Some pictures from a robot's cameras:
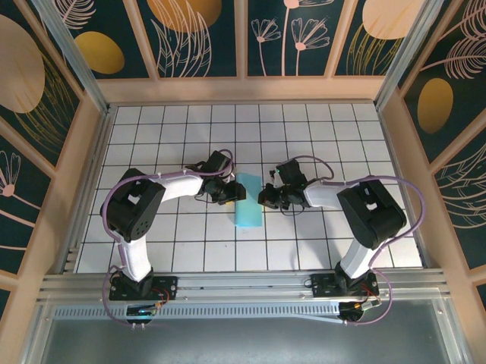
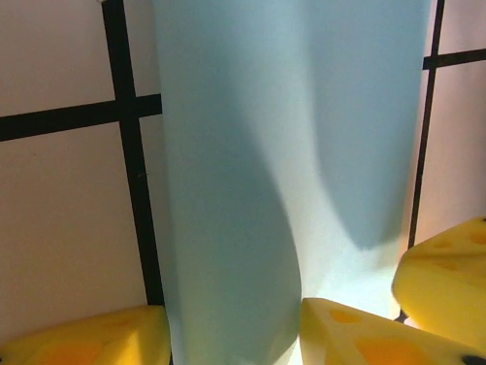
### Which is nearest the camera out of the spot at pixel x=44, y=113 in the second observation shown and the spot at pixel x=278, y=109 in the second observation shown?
The spot at pixel x=44, y=113 in the second observation shown.

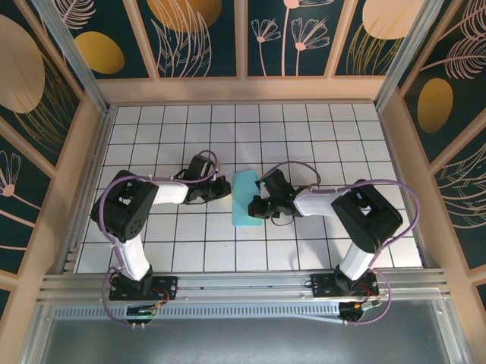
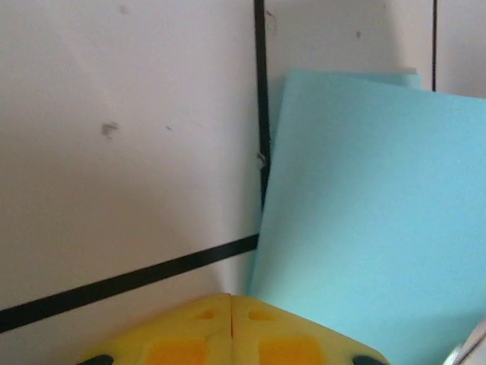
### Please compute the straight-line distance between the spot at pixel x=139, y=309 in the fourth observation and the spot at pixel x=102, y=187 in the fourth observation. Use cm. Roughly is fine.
3 centimetres.

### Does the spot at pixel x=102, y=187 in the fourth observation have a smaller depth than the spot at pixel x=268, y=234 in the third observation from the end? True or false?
True.

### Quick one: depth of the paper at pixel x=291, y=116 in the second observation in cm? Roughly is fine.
9 centimetres.

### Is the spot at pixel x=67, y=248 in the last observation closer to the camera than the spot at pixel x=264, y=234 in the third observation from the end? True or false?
True.

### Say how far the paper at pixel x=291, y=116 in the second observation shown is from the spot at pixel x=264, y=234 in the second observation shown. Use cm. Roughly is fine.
3 centimetres.

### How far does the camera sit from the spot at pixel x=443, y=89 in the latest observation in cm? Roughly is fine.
17 centimetres.

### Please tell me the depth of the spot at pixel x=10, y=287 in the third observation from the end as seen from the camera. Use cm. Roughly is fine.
7 centimetres.

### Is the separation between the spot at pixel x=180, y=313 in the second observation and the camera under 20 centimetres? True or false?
True.

